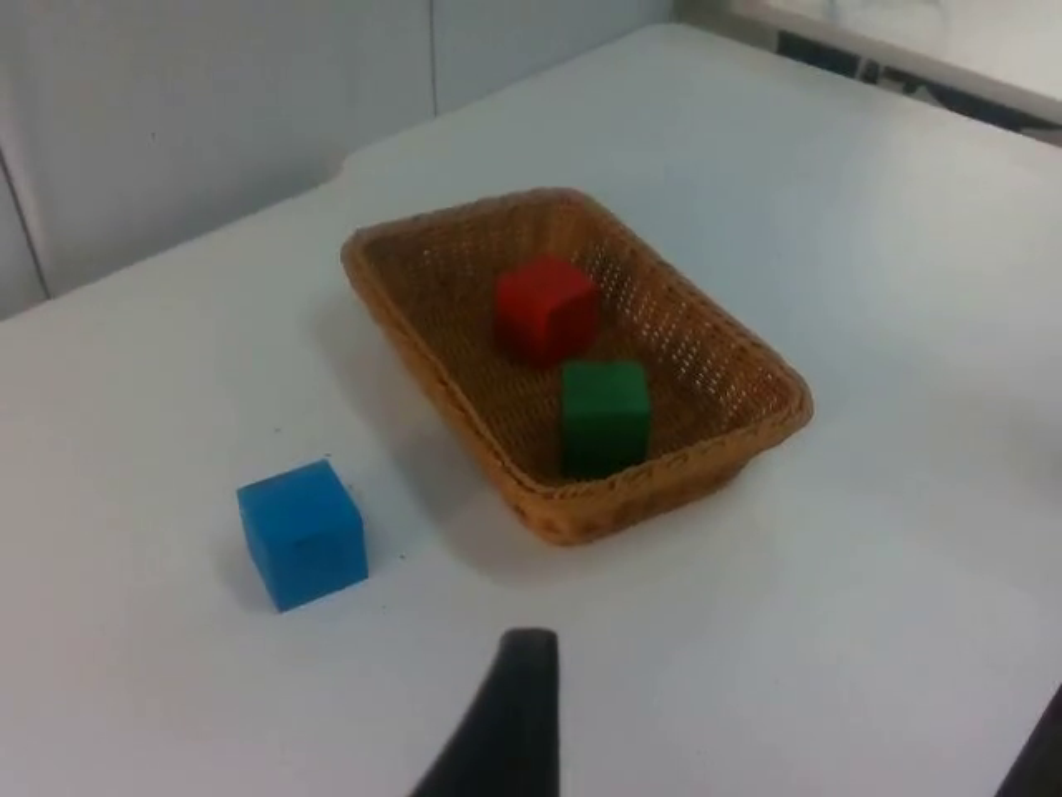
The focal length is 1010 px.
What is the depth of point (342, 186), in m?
0.88
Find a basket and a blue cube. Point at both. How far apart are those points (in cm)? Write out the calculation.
Basket: pixel (732, 442), depth ~ 54.6 cm
Blue cube: pixel (301, 533), depth ~ 50.5 cm
Difference across the image ~ 22.6 cm
Depth difference = 54.6 - 50.5 = 4.1 cm
Total distance = sqrt(difference across the image**2 + depth difference**2) = sqrt(22.6**2 + 4.1**2) = 23.0 cm
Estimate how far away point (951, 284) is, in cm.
78.5
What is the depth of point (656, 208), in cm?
86.4
